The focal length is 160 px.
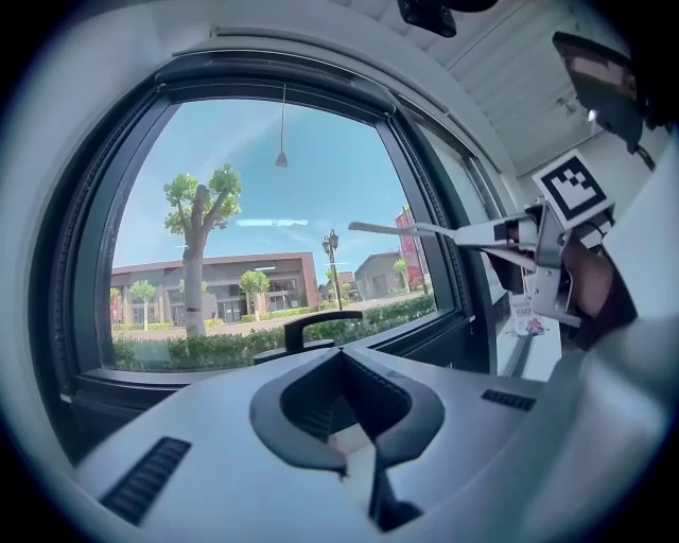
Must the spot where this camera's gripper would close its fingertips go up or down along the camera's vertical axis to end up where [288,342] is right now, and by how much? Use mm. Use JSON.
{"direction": "down", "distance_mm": 48}

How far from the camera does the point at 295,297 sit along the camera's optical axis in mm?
303

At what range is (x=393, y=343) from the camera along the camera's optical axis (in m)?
0.25

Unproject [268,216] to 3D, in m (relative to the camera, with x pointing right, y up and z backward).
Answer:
(-0.150, 0.117, -0.317)

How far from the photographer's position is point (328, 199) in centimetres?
38.1

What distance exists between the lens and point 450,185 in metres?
0.40

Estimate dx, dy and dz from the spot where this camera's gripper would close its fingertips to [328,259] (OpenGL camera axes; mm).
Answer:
(-31, 79, -237)

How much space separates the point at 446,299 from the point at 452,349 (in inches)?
5.33

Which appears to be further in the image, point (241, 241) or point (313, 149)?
point (313, 149)

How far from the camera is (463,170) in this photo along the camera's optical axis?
1.31 meters

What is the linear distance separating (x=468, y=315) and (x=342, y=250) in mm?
357

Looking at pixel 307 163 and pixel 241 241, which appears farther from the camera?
pixel 307 163

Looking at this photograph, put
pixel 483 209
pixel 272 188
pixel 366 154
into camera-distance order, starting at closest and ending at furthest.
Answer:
pixel 272 188 < pixel 366 154 < pixel 483 209

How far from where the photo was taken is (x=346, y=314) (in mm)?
250

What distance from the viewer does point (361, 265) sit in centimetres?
37.5

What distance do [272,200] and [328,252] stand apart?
0.570 feet

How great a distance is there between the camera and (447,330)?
0.30 m

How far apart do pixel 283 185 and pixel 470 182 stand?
6.481 feet

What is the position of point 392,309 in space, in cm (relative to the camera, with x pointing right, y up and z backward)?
(12.8, -9.2, -37.1)

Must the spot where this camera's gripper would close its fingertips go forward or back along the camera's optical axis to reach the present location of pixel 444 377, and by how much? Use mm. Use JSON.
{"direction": "back", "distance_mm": 53}

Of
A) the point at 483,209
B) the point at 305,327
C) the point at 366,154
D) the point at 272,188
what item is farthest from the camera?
the point at 483,209

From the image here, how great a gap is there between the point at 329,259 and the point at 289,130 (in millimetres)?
424

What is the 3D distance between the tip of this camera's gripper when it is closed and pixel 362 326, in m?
0.22

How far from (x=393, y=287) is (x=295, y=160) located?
16.65 inches

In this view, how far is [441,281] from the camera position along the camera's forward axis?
0.39 m

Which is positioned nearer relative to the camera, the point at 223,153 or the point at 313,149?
the point at 223,153

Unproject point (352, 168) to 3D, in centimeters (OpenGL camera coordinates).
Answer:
(4.2, 31.3, -43.5)
